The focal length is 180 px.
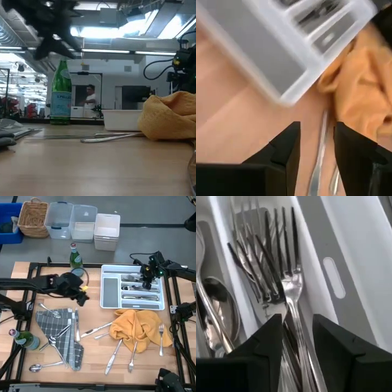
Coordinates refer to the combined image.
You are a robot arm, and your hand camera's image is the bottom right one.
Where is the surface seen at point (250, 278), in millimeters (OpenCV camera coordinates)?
(-33, -12, 132)

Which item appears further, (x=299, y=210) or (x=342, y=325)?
(x=342, y=325)

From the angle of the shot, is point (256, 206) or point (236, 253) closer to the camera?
point (236, 253)

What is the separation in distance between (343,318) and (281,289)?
0.228ft

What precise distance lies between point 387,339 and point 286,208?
13.9 centimetres

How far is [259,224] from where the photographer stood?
0.151 meters

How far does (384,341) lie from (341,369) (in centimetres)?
11.4

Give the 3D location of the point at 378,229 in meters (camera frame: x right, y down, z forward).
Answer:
(0.065, -0.050, 0.143)

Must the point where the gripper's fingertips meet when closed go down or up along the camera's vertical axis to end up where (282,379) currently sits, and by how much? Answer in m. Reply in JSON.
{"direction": "down", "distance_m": 0.047}

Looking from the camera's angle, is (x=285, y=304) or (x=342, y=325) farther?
(x=342, y=325)

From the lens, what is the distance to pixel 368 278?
0.164 meters

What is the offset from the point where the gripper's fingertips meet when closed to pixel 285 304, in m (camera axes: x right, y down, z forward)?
(-0.007, -0.010, 0.029)

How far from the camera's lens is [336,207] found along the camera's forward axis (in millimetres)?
176

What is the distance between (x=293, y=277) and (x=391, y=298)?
81mm

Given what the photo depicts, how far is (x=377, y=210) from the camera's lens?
141 mm

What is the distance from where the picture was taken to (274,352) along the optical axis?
8.1cm

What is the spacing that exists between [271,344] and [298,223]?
9.6 centimetres

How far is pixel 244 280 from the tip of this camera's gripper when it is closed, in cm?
5.0

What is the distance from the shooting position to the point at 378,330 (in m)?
0.168

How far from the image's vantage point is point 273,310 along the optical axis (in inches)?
5.37

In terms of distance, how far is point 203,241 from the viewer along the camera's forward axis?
0.136 m

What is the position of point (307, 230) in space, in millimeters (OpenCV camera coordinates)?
(10, -48, 135)

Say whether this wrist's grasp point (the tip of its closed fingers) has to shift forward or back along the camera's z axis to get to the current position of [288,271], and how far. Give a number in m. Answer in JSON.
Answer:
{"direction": "forward", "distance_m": 0.031}

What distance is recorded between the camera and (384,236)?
5.53 inches
